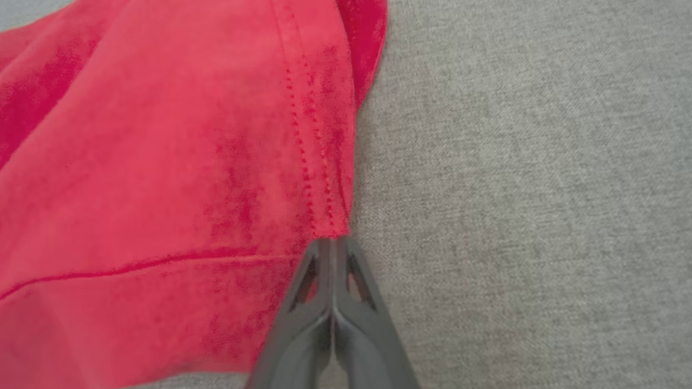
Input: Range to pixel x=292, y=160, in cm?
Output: 11.6
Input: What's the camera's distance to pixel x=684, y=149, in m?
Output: 0.118
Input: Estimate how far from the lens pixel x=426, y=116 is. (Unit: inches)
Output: 5.5
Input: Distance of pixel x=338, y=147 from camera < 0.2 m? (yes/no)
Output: yes
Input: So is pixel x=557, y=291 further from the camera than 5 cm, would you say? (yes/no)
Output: yes
